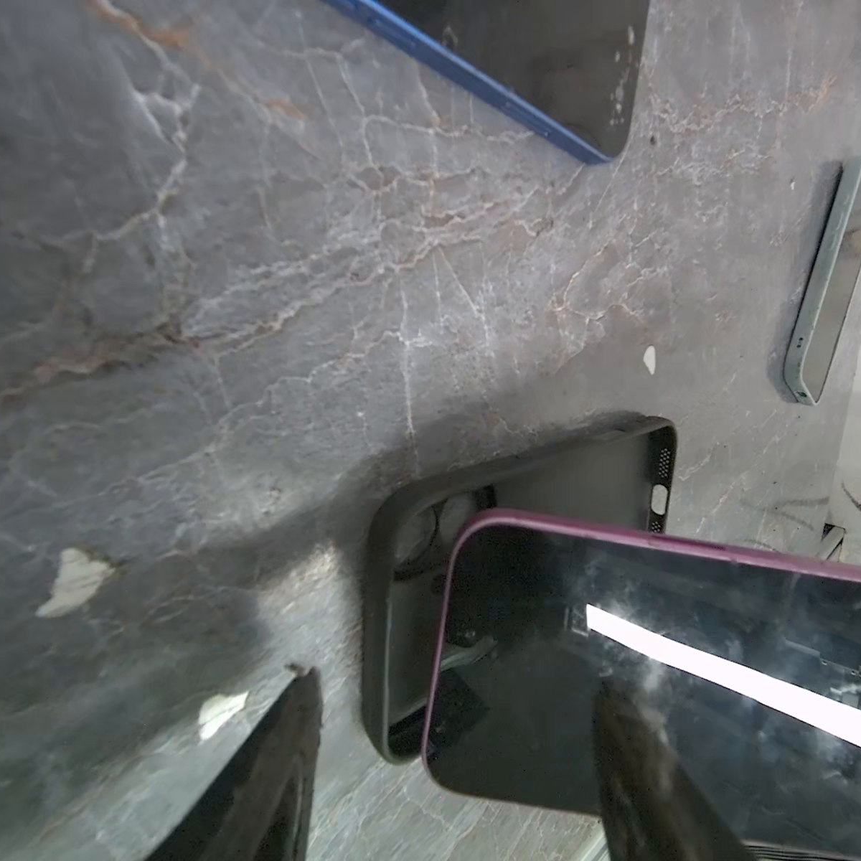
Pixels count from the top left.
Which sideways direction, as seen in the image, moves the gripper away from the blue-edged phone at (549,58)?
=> left
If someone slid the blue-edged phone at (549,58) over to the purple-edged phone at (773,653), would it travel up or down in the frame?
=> down
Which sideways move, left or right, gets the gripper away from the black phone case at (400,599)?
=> right
